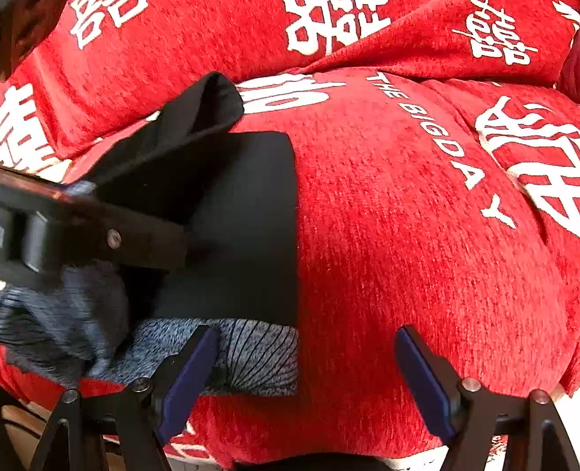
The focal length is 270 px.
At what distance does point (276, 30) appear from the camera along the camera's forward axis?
354mm

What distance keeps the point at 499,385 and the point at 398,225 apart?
0.455 ft

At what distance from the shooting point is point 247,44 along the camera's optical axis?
0.372m

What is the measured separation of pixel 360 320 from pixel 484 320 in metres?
0.088

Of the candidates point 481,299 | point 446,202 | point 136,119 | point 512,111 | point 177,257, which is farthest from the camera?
point 136,119

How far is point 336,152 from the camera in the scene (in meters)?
0.235

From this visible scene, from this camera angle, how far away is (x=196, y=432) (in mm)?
144

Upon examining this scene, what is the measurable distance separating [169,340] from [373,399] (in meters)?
0.120

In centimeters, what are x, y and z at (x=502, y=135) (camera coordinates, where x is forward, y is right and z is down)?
(25.3, 26.8, -13.7)

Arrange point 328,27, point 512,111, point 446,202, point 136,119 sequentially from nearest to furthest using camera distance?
point 446,202
point 512,111
point 328,27
point 136,119

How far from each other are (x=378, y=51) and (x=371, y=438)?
1.676ft

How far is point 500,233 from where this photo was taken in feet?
0.547

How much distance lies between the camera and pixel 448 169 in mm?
210

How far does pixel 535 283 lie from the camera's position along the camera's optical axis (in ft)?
0.474

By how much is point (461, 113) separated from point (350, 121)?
0.640 ft

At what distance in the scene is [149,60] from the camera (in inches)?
14.57

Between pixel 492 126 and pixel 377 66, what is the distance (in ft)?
0.735

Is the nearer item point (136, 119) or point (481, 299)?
point (481, 299)

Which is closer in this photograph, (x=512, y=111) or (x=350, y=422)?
(x=350, y=422)

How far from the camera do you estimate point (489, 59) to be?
304mm

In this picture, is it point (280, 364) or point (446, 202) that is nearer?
point (280, 364)

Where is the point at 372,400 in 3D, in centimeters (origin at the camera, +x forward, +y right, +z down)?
(13.2, 4.7, 9.6)

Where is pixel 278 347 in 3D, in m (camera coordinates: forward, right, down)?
(0.127, -0.006, 0.056)
